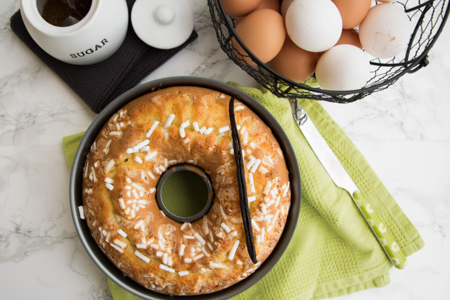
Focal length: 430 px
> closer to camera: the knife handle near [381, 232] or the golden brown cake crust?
the golden brown cake crust
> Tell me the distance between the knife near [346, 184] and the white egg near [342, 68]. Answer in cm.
15.2 centimeters
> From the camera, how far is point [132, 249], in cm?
42.6 centimeters
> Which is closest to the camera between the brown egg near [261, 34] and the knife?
the brown egg
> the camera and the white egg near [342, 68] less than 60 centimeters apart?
yep
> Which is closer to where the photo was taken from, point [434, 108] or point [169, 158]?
point [169, 158]
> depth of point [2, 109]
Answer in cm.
50.3 centimeters
